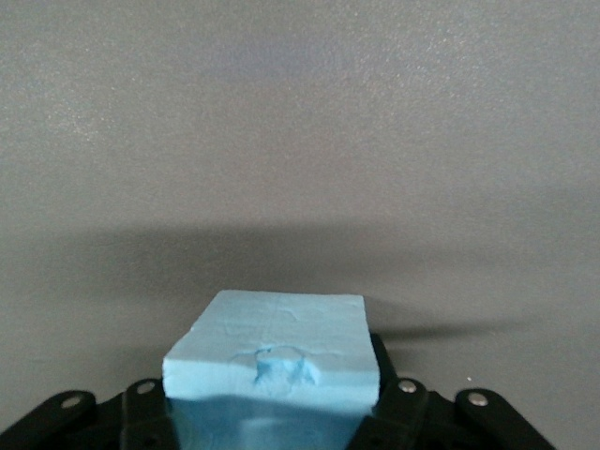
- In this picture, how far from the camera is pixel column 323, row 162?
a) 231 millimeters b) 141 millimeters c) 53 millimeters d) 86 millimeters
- b)
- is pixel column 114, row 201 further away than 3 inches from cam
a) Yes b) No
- a)
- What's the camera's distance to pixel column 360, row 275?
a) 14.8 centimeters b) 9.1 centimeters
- a)
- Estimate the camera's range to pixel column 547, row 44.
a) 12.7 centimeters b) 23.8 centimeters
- a)
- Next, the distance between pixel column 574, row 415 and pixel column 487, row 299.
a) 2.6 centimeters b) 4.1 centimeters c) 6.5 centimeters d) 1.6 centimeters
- c)
